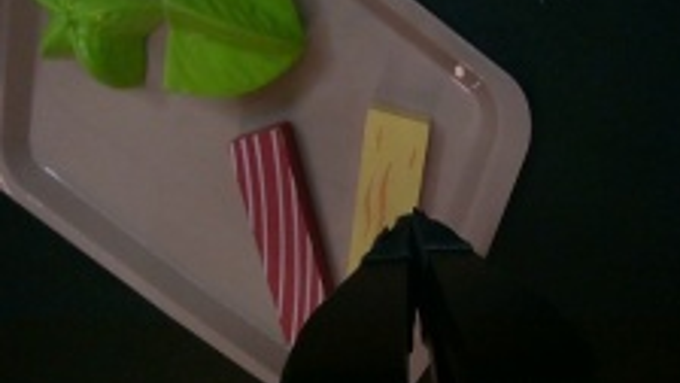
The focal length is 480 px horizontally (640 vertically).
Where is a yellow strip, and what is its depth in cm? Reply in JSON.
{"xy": [390, 174], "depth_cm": 19.2}
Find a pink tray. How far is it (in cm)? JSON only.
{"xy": [122, 159], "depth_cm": 21.9}
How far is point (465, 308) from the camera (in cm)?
9.1
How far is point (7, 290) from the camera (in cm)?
24.8
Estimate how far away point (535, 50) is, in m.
0.183
